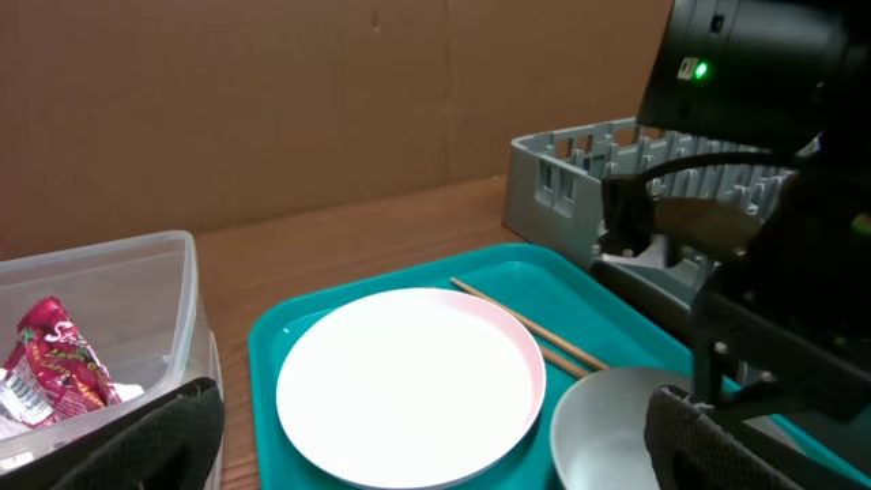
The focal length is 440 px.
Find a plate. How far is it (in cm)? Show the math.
Pixel: (410, 389)
Endpoints: (276, 388), (543, 388)
Span in the image = 543 - 276 = 267 px
Physical span ~ 17.9 cm
Distance = focal length * physical span / span in the image = 440 * 17.9 / 267 = 29.5 cm
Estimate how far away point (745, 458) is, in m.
0.066
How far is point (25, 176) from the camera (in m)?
0.473
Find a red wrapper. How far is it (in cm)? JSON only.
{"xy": [59, 381], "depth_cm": 24.4}
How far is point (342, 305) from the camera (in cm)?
40.9
